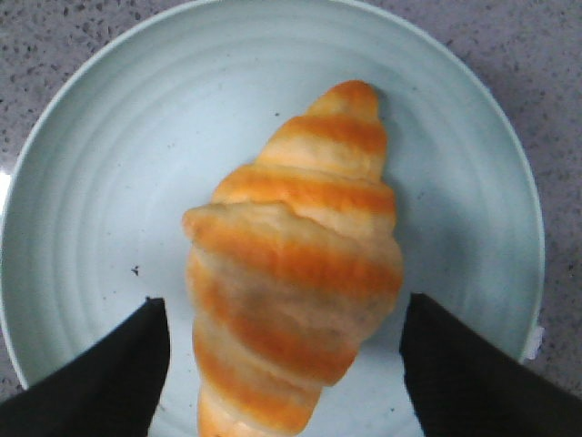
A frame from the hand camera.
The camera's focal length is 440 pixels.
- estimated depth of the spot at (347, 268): 15.4cm
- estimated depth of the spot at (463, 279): 19.8cm
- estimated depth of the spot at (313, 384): 16.0cm
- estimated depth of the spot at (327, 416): 20.0cm
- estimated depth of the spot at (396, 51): 17.1cm
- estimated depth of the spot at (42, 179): 16.1cm
